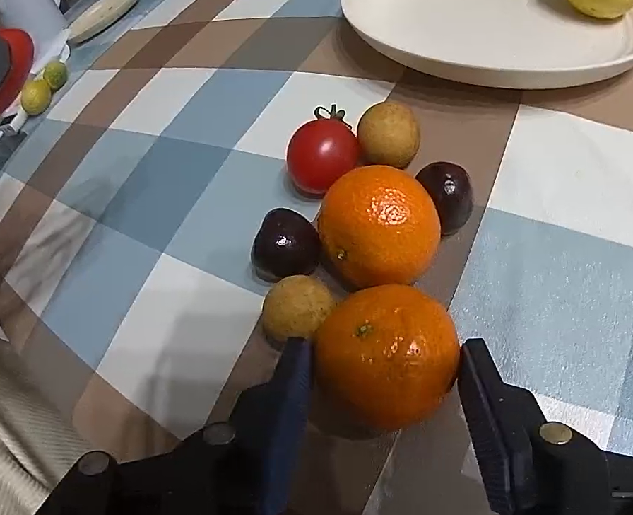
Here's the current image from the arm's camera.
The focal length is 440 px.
Input: In terms of distance from the camera, does the point at 325,236 exceed the point at 388,139? True or false?
Output: False
Input: The point at 326,392 and the point at 323,320: distance? Use a full sentence.
Output: In the real scene, the point at 326,392 and the point at 323,320 are separated by 2.4 centimeters, point to point.
Input: How much farther into the scene does the point at 205,211 lie than the point at 363,303? Use a full sentence.
Output: Taking the point at 363,303 as the reference, the point at 205,211 is farther away by 8.5 centimeters.
Input: Is it the point at 326,392 or the point at 506,213 that's closer to the camera? Use a full sentence.
Output: Of the point at 326,392 and the point at 506,213, the one in front from the camera's view is the point at 326,392.
Input: How much distance separates the camera from the point at 323,320? Use a full sentence.
Output: Seen from the camera, the point at 323,320 lies at a depth of 13.2 centimeters.
